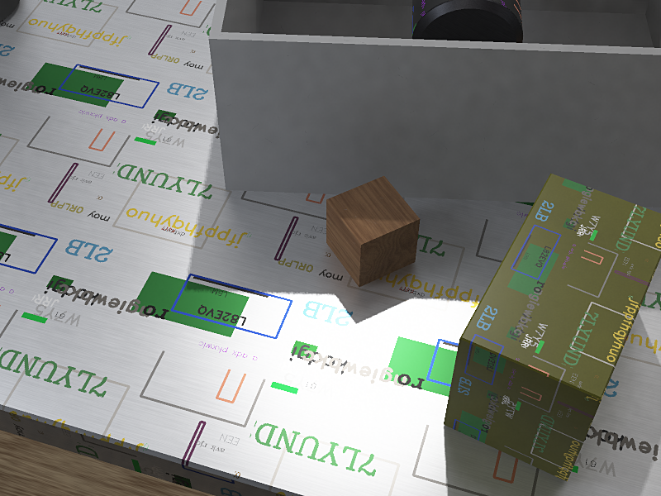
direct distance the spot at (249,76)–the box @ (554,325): 22.0cm
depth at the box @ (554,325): 45.9cm
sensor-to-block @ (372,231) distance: 55.1cm
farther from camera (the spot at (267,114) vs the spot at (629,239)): the spot at (267,114)
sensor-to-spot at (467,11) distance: 56.4cm
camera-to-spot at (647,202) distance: 61.4cm
